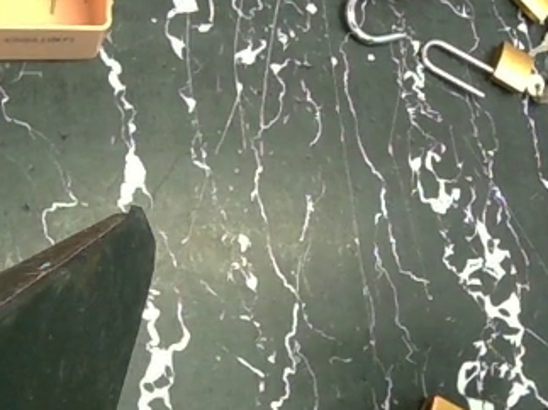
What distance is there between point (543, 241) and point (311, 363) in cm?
18.7

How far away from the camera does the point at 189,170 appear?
41.0cm

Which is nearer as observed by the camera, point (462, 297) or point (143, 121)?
point (143, 121)

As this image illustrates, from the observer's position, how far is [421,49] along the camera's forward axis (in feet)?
1.56

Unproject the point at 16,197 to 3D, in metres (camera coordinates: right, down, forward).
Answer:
(-0.124, -0.005, 0.378)

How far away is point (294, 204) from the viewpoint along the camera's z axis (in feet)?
1.40

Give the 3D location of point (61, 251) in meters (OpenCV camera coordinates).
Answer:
(-0.033, 0.007, 0.123)

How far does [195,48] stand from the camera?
423mm

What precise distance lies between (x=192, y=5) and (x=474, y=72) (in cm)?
19.6

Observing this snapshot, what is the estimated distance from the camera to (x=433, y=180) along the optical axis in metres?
0.46

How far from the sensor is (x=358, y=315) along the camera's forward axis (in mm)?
430

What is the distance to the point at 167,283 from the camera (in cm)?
39.6

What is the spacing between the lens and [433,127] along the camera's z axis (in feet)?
1.54

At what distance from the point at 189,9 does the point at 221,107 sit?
61 mm

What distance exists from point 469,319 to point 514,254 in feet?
0.19

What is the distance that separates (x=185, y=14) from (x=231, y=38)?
2.9 cm

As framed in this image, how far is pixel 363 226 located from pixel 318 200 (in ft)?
0.11

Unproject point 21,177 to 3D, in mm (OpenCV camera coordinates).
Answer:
(-123, -15, 380)

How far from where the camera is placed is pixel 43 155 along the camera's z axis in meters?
0.39
